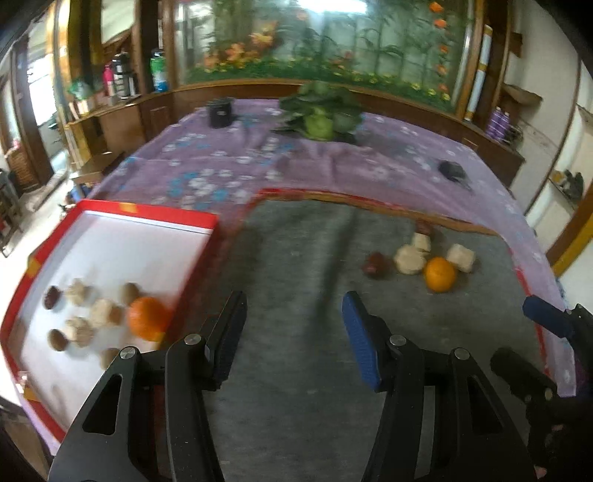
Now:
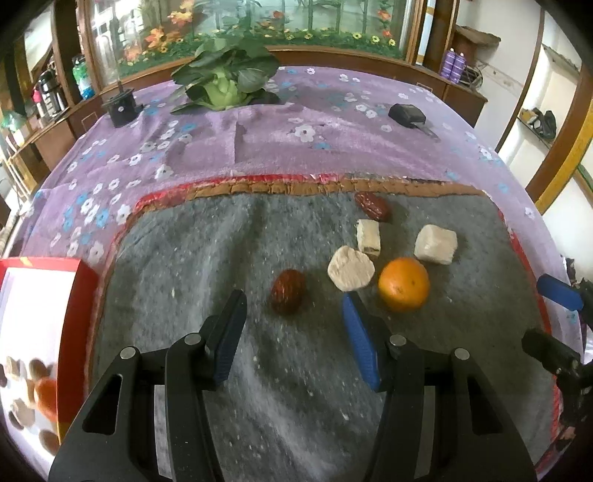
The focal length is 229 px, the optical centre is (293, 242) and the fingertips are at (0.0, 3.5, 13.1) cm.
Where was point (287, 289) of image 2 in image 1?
[375, 263]
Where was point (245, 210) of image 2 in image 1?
[346, 214]
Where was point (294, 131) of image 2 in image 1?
[372, 170]
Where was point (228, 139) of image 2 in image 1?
[324, 164]
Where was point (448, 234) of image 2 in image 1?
[469, 252]
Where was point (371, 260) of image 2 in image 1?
[422, 257]
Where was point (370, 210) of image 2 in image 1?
[422, 230]
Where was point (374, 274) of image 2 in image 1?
[422, 265]
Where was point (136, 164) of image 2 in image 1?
[246, 163]
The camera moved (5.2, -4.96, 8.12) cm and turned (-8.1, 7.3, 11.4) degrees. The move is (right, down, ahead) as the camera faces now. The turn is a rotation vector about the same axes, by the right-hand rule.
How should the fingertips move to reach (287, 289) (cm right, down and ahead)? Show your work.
Same point in image 1: (375, 263)
Lens distortion: small
Without the rotation = (375, 263) rotated by (8.1, -7.3, -11.4) degrees = (343, 217)
Shift in y = 217 - 289 = -72 px
Pixels from centre = 217 - 242 = -25 px
Depth = (focal length · move down - pixels from centre · move ahead) / shift = (229 · (-4.96) - (-25) · 8.12) / (-72) = (-1135.84 - (-203)) / (-72) = -932.84 / (-72) = 13.0 cm
Right of the camera = (x - centre x) · depth / focal length = (287 - 293) · 13.0 / 229 = -0.3 cm
Down from the camera = (y - centre y) · depth / focal length = (289 - 242) · 13.0 / 229 = 2.7 cm
Offset = (right, down, depth) - fingertips = (-0.3, 2.7, 13.0) - (0.0, 3.5, 13.1) = (-0.3, -0.8, -0.1) cm
Between the fingers? yes
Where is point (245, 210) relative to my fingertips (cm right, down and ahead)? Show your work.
Same point in image 1: (346, 214)
Lens distortion: small
Without the rotation = (346, 214) rotated by (8.1, -7.3, -11.4) degrees = (307, 174)
Shift in x = 307 - 245 = 62 px
Pixels from centre = 307 - 293 = 14 px
Depth = (focal length · move right - pixels from centre · move ahead) / shift = (229 · 5.2 - 14 · 8.12) / 62 = (1190.8 - 113.68) / 62 = 1077.12 / 62 = 17.4 cm
Right of the camera ≈ -3.8 cm
Down from the camera ≈ -2.5 cm
Offset = (right, down, depth) - fingertips = (-3.8, -2.5, 17.4) - (0.0, 3.5, 13.1) = (-3.8, -6.0, 4.3) cm
Between the fingers? no
